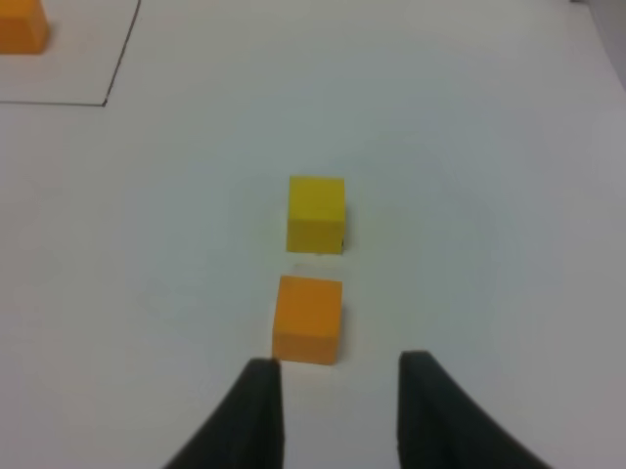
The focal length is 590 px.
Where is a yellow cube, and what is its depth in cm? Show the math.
Position in the image: (316, 224)
Edge pixels: (315, 252), (318, 177)
Span in the image = sqrt((318 - 315)^2 + (252 - 177)^2) = 75 px
True span ≈ 5.6 cm
Depth = focal length * true span / span in the image = 590 * 5.6 / 75 = 44.1 cm
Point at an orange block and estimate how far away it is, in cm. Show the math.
Position in the image: (307, 319)
Edge pixels: (303, 362), (312, 278)
Span in the image = sqrt((312 - 303)^2 + (362 - 278)^2) = 84 px
True span ≈ 5.4 cm
Depth = focal length * true span / span in the image = 590 * 5.4 / 84 = 37.9 cm
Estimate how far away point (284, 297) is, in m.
0.371
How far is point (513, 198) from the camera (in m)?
0.491
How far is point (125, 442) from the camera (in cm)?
35.1
